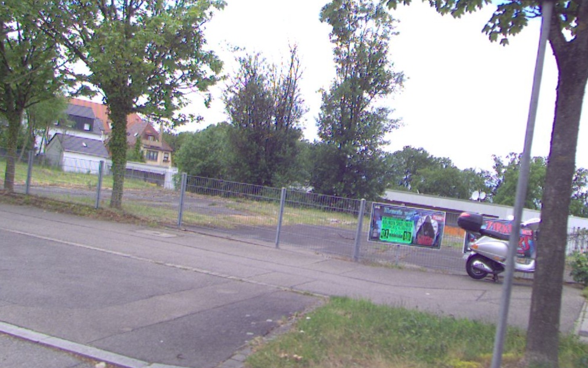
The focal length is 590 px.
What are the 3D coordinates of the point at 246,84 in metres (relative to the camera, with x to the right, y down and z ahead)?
(-2.99, -6.06, 37.60)

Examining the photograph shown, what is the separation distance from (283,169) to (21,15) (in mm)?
26251

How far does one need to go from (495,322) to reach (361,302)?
1504 mm

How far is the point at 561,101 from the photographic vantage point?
15.0ft

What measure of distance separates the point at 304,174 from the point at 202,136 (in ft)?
37.3

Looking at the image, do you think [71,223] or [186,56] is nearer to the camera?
[71,223]

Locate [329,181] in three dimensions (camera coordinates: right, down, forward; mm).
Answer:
(2256, -141, 36813)

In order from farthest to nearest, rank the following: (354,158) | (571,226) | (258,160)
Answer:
(258,160)
(354,158)
(571,226)

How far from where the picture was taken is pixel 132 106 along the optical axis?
49.6ft

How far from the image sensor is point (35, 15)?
44.9 feet

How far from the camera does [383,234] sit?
10.8 m

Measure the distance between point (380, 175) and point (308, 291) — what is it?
31.5 metres

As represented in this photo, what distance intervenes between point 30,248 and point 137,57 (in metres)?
5.94

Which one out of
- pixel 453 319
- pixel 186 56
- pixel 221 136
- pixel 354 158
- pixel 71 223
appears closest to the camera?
pixel 453 319

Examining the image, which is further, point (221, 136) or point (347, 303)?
point (221, 136)

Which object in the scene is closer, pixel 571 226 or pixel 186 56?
pixel 571 226

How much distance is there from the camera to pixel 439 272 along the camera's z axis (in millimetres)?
10830

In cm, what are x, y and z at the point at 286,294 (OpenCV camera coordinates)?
(-9, 132, 726)

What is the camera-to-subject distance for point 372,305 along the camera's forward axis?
659 centimetres

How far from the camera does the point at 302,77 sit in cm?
4101

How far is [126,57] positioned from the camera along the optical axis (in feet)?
43.9

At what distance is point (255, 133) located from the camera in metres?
38.4

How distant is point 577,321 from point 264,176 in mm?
32501
